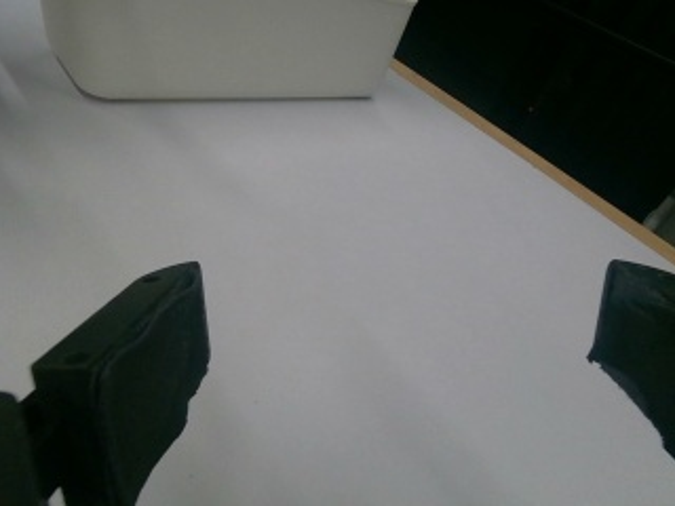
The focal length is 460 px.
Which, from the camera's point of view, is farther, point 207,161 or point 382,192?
point 382,192

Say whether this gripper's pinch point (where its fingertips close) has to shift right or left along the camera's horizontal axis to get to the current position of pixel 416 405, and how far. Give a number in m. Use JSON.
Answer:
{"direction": "right", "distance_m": 0.019}

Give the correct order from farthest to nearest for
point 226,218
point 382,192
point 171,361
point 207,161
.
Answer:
point 382,192
point 207,161
point 226,218
point 171,361

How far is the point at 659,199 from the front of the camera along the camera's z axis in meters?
1.638

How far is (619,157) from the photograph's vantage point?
65.55 inches

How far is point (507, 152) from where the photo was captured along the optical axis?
17.83 inches

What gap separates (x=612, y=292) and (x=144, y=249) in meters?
0.196

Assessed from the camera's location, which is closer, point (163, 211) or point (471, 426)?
point (471, 426)

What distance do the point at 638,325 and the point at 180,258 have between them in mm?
192

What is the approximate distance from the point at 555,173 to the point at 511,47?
1.113m

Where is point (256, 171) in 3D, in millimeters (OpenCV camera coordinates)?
(-52, -52, 297)

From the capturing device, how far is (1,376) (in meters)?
0.160

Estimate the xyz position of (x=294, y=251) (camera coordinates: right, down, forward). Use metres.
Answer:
(-0.023, -0.001, 0.249)

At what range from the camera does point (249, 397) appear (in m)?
0.178

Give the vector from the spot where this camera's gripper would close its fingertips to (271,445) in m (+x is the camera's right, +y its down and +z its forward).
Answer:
(-0.039, 0.063, 0.055)

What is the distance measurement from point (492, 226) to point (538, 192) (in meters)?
0.103

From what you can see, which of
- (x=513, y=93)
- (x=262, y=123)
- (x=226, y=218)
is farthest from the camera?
(x=513, y=93)

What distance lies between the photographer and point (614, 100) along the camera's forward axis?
160.7 centimetres

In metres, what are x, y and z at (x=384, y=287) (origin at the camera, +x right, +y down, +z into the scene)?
(0.026, 0.019, 0.248)

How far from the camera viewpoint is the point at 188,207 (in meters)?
0.252

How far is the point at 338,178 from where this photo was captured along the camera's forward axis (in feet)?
1.051

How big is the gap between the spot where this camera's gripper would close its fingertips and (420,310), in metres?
0.135

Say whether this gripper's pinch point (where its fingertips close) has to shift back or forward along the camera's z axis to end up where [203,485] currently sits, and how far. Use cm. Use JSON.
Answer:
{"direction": "forward", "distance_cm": 3.9}

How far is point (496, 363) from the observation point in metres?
0.227

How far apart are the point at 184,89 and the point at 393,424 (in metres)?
0.267

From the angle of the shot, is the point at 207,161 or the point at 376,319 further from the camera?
the point at 207,161

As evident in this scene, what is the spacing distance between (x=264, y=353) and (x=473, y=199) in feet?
0.747
